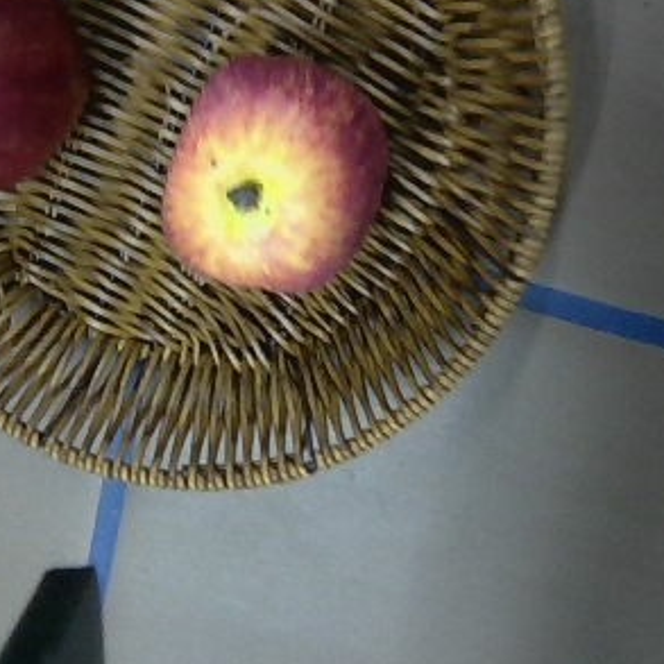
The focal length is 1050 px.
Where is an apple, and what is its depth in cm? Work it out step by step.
Location: (282, 155)
Edges: (240, 287), (315, 63)
Span in the image = √((315 - 240)² + (287 - 63)²) = 236 px
Actual span ≈ 6.8 cm
Depth = focal length · actual span / span in the image = 1050 · 6.8 / 236 = 30.3 cm
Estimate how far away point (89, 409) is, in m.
0.37
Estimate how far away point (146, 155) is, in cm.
36.9
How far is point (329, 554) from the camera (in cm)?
40.2
